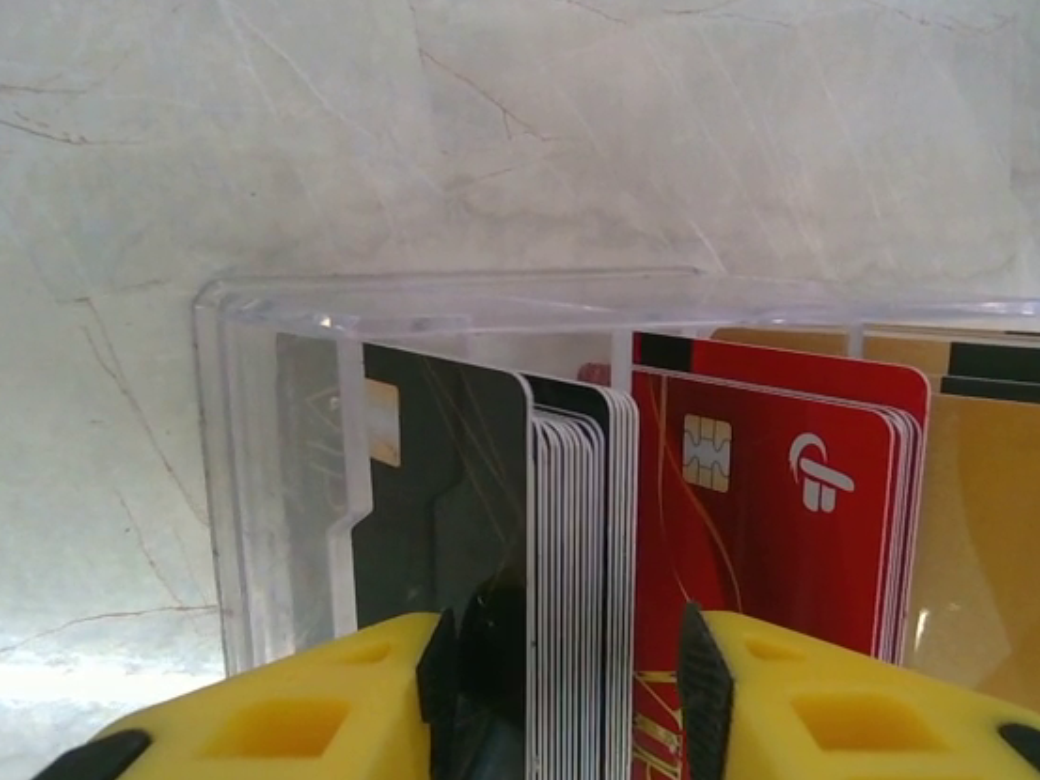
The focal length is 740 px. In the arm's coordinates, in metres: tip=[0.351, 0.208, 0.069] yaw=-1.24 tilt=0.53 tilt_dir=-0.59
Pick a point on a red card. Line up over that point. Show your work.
Red card: at (764, 506)
Spot straight below the gripper: (569, 651)
Offset right in the image ≈ 0.031 m
Offset up in the image ≈ 0.014 m
Image right, in the arm's axes = (cos(yaw), sin(yaw)) = (cos(-1.24), sin(-1.24)) = (0.325, -0.946)
Image up, in the arm's axes = (-sin(yaw), cos(yaw)) = (0.946, 0.325)
Move = offset right × image right + offset up × image up = 0.031 × (0.325, -0.946) + 0.014 × (0.946, 0.325) = (0.023, -0.025) m
Goal = tip + move = (0.351, 0.208) + (0.023, -0.025) = (0.374, 0.183) m
Length of the move = √(0.023² + (-0.025)²) = 0.034 m
Already lined up (within 0.02 m)? 0.034 ≥ 0.02, so no
